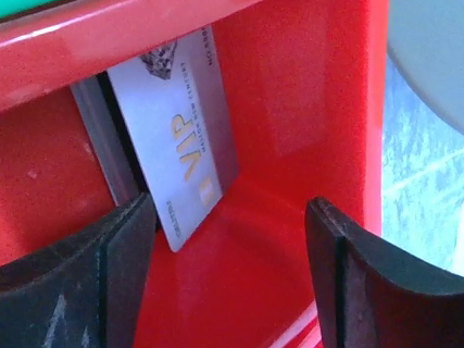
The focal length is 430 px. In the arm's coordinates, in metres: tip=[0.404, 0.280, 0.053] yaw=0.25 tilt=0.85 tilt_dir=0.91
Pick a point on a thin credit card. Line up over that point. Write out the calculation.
Thin credit card: at (168, 88)
Going straight down, the gripper lands at: (181, 166)
Offset right in the picture ≈ -0.004 m
Offset up in the picture ≈ 0.033 m
Picture right, in the arm's axes = (cos(yaw), sin(yaw)) = (cos(0.25), sin(0.25)) = (0.969, 0.247)
Picture up, in the arm's axes = (-sin(yaw), cos(yaw)) = (-0.247, 0.969)
Move = offset right × picture right + offset up × picture up = -0.004 × (0.969, 0.247) + 0.033 × (-0.247, 0.969) = (-0.012, 0.031) m
Goal = tip + move = (0.404, 0.280) + (-0.012, 0.031) = (0.392, 0.311) m
Distance to move = √((-0.012)² + 0.031²) = 0.033 m
Lined up already (within 0.02 m)? 0.033 ≥ 0.02, so no
